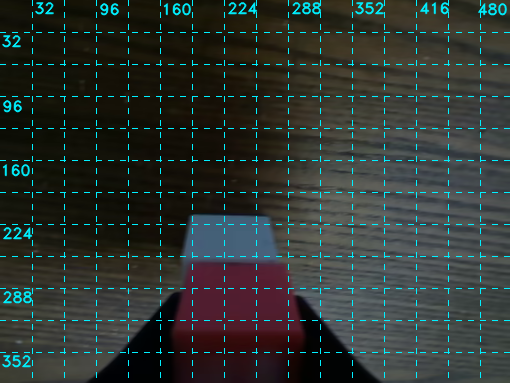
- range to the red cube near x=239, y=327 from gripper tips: 28 mm
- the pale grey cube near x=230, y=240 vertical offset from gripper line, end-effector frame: Up: 15 mm
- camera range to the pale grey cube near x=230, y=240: 102 mm
